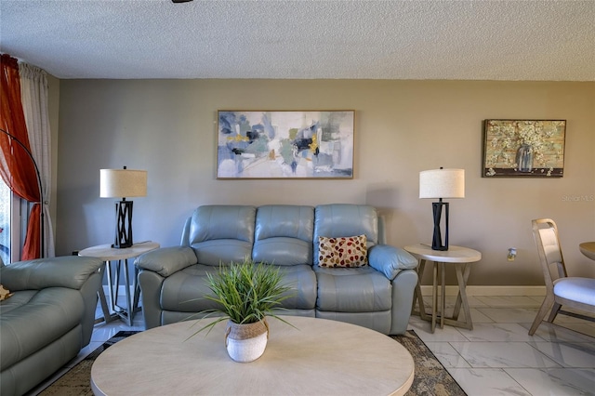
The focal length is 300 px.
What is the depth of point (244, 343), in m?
1.176
